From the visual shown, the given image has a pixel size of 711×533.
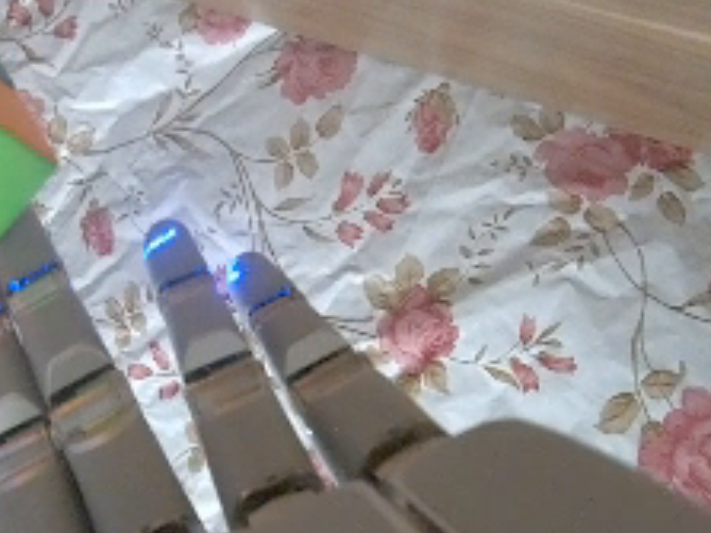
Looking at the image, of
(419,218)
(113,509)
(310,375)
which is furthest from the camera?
(419,218)

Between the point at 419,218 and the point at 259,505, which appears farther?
the point at 419,218

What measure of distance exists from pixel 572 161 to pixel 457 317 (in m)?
0.127

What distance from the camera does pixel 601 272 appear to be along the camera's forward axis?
56.3 centimetres

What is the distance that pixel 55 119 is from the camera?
601 millimetres

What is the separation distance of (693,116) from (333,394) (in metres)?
0.459

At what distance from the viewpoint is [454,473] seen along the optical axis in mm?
84

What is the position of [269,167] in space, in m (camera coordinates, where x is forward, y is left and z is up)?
(0.582, 0.072, 0.071)

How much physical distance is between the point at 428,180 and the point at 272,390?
45.9 cm

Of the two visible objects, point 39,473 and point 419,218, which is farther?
point 419,218

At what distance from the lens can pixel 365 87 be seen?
23.27 inches

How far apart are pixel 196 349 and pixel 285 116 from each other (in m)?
0.466

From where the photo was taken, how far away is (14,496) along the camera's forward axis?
111mm

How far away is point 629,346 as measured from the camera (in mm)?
552

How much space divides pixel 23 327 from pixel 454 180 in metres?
0.466

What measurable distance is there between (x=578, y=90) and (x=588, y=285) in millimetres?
119

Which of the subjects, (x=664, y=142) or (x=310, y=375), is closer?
(x=310, y=375)

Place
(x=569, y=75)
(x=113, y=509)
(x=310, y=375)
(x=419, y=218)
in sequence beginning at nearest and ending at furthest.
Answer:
(x=113, y=509) < (x=310, y=375) < (x=569, y=75) < (x=419, y=218)

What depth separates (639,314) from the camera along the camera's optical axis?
0.557 m

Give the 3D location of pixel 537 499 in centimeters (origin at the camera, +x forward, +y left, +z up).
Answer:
(7.8, -1.7, -2.2)

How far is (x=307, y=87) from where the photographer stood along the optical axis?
23.31 inches

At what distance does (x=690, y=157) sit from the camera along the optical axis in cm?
59.1

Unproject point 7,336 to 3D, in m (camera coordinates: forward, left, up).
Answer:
(0.137, 0.072, -0.013)
